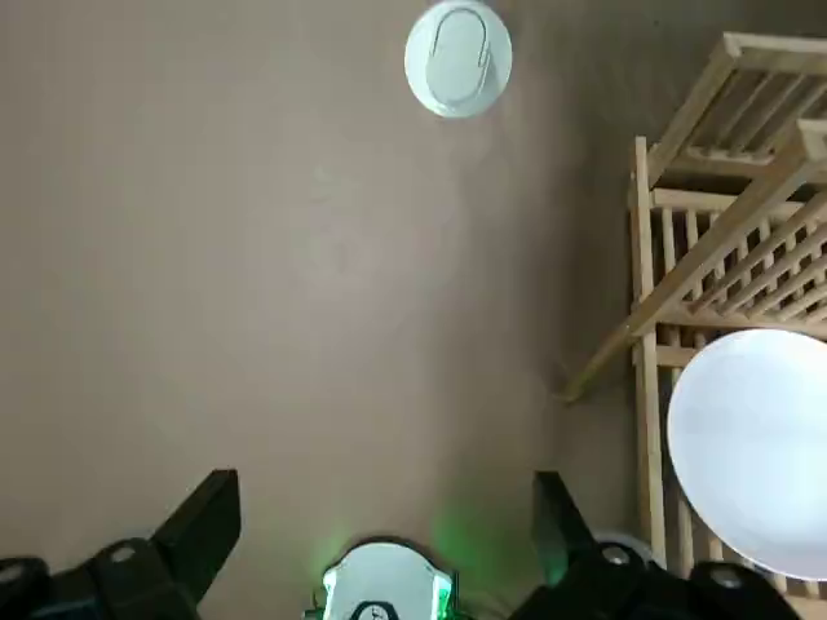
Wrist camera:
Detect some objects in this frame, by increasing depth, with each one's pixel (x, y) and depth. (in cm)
white round lid: [458, 61], 25.5 cm
wooden dish rack: [732, 271], 36.6 cm
white plate: [747, 426], 39.7 cm

